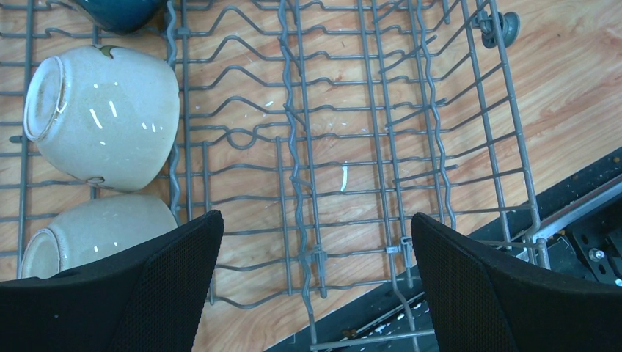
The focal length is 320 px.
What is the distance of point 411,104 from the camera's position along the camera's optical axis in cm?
33.2

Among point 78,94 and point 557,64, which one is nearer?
point 78,94

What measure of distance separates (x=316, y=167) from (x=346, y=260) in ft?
0.313

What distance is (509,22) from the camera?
10.50 inches

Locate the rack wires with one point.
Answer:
(293, 147)

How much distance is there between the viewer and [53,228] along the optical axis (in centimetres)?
19.6

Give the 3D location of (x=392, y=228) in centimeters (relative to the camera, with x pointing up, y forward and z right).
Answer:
(-4.9, 31.7, 7.6)

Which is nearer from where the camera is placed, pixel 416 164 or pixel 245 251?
pixel 245 251

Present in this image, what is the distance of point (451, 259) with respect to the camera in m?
0.105

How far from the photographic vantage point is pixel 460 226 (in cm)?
32.8

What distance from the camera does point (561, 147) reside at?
0.357 meters

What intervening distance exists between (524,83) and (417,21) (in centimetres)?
14.4

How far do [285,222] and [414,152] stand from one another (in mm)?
152

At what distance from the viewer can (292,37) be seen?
33.5cm

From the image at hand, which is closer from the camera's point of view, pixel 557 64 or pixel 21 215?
pixel 21 215

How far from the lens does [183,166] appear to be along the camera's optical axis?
0.301 metres

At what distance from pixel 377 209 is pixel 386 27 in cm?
20.2

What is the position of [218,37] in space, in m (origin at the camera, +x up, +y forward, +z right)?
(0.146, 0.324, -0.101)
